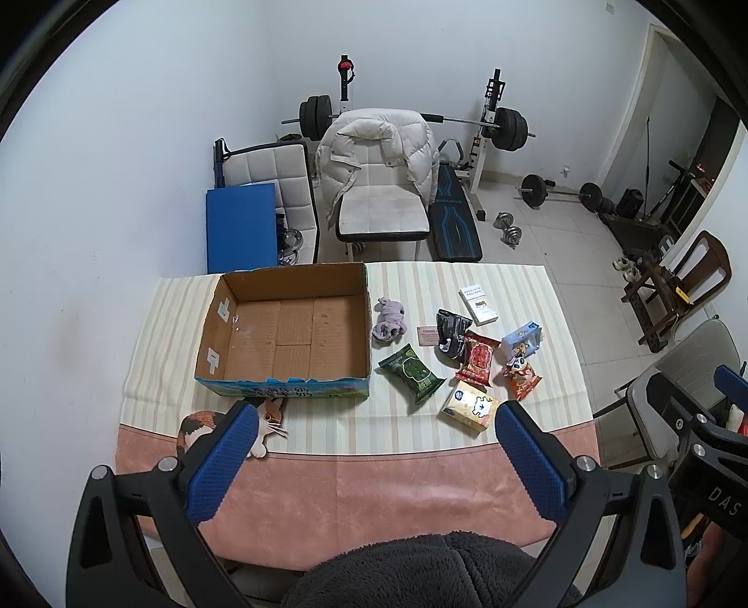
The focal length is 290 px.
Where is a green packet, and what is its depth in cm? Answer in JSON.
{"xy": [412, 373], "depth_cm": 54.3}
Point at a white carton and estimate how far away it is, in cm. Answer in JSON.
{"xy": [477, 305], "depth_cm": 65.1}
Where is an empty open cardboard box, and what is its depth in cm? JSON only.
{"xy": [285, 328], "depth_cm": 60.0}
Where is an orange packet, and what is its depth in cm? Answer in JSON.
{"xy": [519, 377], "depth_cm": 54.1}
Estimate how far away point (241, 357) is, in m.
0.558
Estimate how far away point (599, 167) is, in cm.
194.2
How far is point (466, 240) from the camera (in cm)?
161.6
